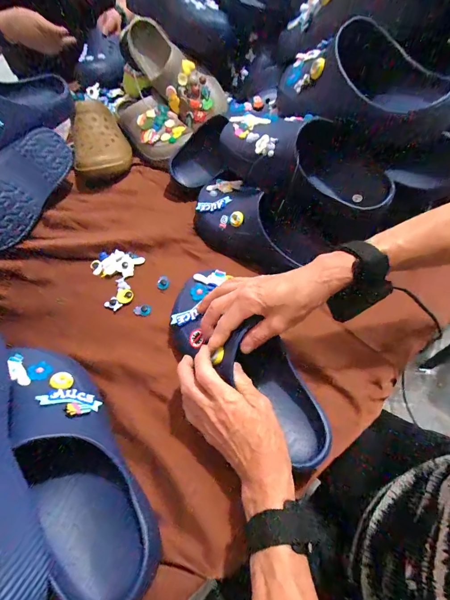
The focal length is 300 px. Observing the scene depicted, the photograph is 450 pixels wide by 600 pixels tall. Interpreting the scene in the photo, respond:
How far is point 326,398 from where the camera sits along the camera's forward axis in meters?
0.399

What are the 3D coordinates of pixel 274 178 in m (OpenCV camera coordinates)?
(0.076, -0.185, 0.463)

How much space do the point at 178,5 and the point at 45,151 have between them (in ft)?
1.340

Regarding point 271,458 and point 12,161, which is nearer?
point 271,458

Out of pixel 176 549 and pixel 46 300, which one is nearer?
pixel 176 549

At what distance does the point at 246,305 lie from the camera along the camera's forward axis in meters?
0.318

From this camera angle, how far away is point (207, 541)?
12.44 inches

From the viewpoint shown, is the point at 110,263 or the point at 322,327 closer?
the point at 322,327

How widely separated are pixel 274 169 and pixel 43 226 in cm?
42.8

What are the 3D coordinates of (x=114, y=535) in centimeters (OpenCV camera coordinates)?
(-11.0, 23.5, 30.3)

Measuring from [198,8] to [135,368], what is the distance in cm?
69.3

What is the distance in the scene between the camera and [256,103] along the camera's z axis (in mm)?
551

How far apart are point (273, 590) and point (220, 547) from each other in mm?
102

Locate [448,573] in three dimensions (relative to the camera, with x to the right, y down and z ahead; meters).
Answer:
(0.139, 0.169, 0.188)

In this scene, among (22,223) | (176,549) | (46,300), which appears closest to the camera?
(176,549)

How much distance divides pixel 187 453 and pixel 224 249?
0.321m

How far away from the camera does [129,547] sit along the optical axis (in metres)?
0.300

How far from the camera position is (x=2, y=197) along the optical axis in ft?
1.707

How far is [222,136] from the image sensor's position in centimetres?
50.1

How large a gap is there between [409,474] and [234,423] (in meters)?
0.239

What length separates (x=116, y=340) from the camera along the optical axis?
44.6 centimetres

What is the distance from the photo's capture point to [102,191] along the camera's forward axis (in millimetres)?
633

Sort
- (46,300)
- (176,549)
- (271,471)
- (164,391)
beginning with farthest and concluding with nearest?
(46,300) → (164,391) → (176,549) → (271,471)
